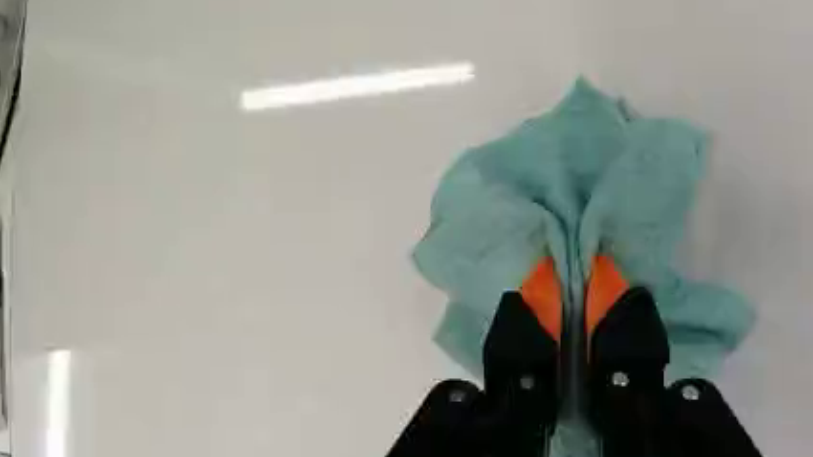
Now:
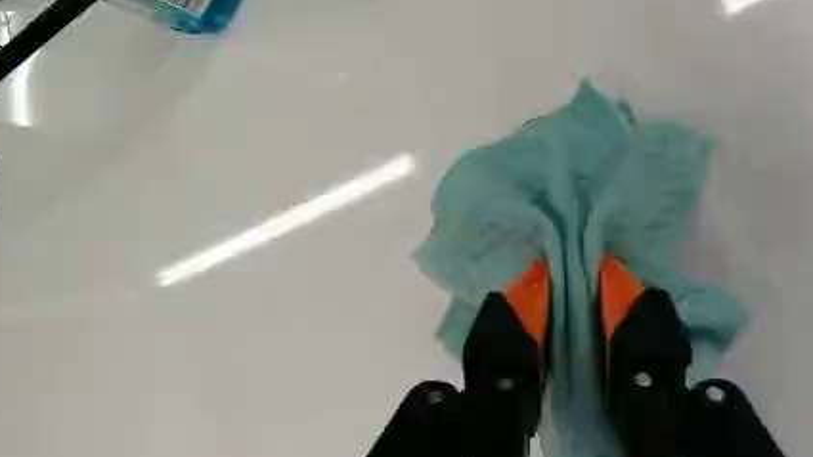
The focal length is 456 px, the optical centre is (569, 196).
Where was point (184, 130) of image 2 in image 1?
out of view
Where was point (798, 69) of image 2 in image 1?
out of view
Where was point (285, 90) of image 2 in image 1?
out of view
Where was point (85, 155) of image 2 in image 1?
out of view
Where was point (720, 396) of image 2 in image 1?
on the gripper
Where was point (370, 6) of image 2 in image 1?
out of view
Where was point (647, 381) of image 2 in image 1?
on the gripper
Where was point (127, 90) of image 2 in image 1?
out of view
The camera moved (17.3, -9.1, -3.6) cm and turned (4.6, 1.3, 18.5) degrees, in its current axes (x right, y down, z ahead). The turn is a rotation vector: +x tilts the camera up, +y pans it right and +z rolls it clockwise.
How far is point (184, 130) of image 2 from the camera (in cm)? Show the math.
Same point in image 1: out of view, so can't triangulate
Depth by eye: about 36.2 cm
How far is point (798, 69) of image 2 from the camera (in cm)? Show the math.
Same point in image 1: out of view, so can't triangulate
Depth by eye: about 25.4 cm
